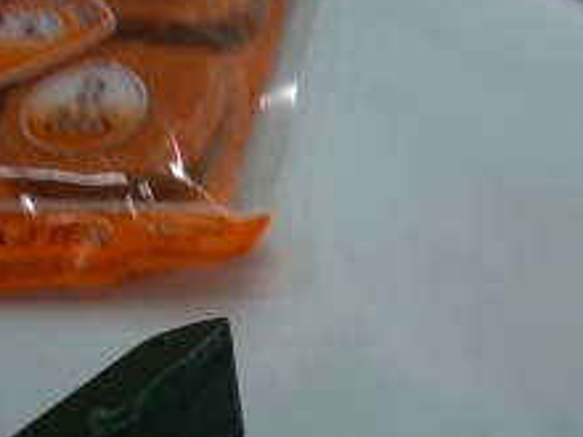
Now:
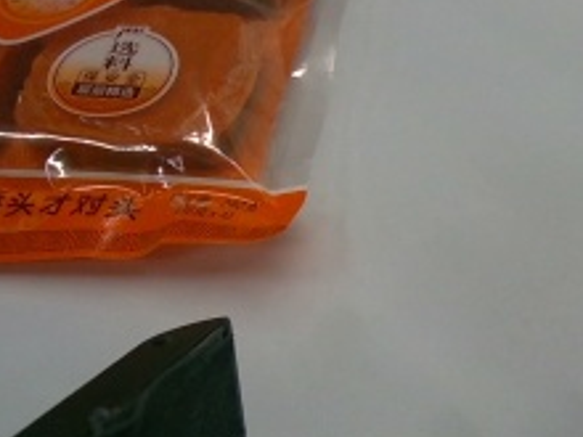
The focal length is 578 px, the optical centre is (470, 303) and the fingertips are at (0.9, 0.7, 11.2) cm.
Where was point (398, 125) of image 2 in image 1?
[360, 148]
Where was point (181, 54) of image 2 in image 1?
[149, 87]
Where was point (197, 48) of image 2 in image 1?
[165, 82]
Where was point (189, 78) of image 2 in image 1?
[158, 110]
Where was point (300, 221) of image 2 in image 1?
[266, 242]
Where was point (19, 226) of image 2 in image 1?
out of view
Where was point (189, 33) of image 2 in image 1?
[157, 66]
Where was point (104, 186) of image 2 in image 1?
[77, 216]
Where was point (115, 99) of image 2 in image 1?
[86, 132]
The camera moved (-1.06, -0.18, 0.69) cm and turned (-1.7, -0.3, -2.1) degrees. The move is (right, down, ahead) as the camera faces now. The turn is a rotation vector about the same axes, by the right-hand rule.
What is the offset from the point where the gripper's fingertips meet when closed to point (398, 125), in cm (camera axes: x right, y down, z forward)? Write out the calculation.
Match in image 1: (360, 148)
Lens distortion: small
Corrected for the turn = (360, 148) rotated by (1.7, 0.3, 2.1) degrees = (368, 126)
Parallax in x = 368 - 398 = -30 px
Pixels from centre = 368 - 470 = -102 px
Depth = (focal length * move right - pixels from centre * move ahead) / parallax = (578 * (-1.06) - (-102) * 0.69) / (-30) = (-612.68 - (-70.38)) / (-30) = -542.3 / (-30) = 18.1 cm
Right of the camera = (x - centre x) * depth / focal length = (398 - 470) * 18.1 / 578 = -2.3 cm
Down from the camera = (y - centre y) * depth / focal length = (125 - 303) * 18.1 / 578 = -5.6 cm
Offset = (right, down, depth) - fingertips = (-2.3, -5.6, 18.1) - (0.9, 0.7, 11.2) = (-3.2, -6.3, 6.9) cm
Between the fingers? no
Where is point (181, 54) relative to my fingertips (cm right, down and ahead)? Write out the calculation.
Match in image 1: (149, 87)
Lens distortion: small
Corrected for the turn = (149, 87) rotated by (1.7, 0.3, 2.1) degrees = (158, 56)
Parallax in x = 158 - 181 = -23 px
Pixels from centre = 158 - 470 = -312 px
Depth = (focal length * move right - pixels from centre * move ahead) / parallax = (578 * (-1.06) - (-312) * 0.69) / (-23) = (-612.68 - (-215.28)) / (-23) = -397.4 / (-23) = 17.3 cm
Right of the camera ≈ -8.7 cm
Down from the camera ≈ -7.6 cm
Offset = (right, down, depth) - fingertips = (-8.7, -7.6, 17.3) - (0.9, 0.7, 11.2) = (-9.6, -8.3, 6.1) cm
Between the fingers? no
